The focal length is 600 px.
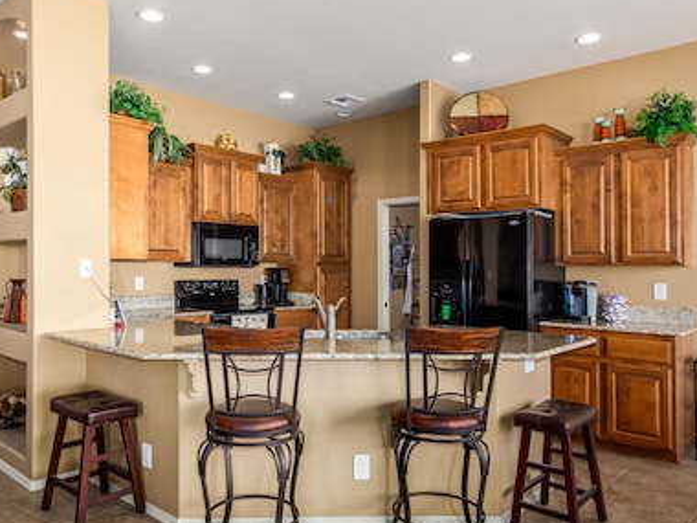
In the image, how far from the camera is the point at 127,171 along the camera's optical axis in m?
4.17

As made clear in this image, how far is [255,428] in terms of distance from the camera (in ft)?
8.24

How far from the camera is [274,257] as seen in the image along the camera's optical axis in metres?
6.26

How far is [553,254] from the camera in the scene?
16.3 feet

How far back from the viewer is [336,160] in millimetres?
6667

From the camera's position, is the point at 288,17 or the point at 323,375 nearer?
the point at 323,375

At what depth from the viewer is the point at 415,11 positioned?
3.94 metres

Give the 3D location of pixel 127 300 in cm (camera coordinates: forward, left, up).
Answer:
(534, 200, -35)

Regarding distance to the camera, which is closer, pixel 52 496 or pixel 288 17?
pixel 52 496

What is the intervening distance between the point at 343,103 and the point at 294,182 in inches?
39.0

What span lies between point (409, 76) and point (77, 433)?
12.5 feet

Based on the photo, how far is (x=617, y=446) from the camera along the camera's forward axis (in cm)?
439

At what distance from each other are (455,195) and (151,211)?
2.61 metres

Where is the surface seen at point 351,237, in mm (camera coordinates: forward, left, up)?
(6771, -21, 268)

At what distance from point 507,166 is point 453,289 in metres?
1.07

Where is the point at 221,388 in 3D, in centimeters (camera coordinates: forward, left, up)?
(297, 64, -63)

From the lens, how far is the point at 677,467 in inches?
159

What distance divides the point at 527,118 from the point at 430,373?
3.15 m

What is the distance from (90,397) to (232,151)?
10.1 feet

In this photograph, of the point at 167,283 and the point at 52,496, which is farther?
the point at 167,283

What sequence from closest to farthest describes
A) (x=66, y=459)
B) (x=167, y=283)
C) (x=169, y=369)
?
(x=169, y=369) → (x=66, y=459) → (x=167, y=283)

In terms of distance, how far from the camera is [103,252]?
368 cm

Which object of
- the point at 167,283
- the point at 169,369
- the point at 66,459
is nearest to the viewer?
the point at 169,369
